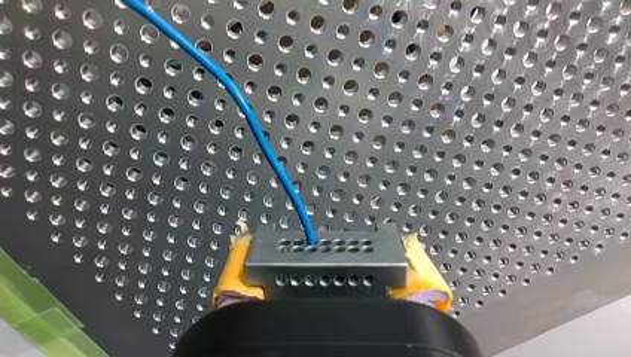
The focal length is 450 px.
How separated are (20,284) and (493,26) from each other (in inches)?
13.57

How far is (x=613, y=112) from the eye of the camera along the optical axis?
29.2cm

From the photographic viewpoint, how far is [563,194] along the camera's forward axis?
0.317 m

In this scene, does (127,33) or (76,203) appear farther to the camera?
(76,203)

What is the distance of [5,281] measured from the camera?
0.997ft

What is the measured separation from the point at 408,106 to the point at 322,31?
6.9 centimetres

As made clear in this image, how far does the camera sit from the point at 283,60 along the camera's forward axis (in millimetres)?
252

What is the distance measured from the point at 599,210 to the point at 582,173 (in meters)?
0.039

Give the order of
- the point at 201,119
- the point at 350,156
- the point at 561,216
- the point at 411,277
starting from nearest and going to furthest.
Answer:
1. the point at 411,277
2. the point at 201,119
3. the point at 350,156
4. the point at 561,216

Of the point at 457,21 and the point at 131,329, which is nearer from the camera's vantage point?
the point at 457,21

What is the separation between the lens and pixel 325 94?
26.4cm

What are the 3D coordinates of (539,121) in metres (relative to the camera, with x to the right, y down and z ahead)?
(0.142, -0.045, 0.287)

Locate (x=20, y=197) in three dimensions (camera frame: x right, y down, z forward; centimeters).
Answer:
(-18.2, 0.4, 27.5)

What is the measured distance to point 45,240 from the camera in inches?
11.48

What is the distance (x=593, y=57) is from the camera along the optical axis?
0.887ft

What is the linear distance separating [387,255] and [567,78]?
9.00 inches

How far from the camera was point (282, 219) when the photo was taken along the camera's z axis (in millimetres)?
304

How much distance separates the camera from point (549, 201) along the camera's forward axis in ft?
1.047

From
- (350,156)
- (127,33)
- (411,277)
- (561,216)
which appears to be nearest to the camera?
(411,277)

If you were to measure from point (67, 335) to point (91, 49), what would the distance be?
214mm

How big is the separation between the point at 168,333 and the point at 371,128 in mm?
217

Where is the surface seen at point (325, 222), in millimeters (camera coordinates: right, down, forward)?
(5, 22, 307)

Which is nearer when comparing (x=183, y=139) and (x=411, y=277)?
(x=411, y=277)
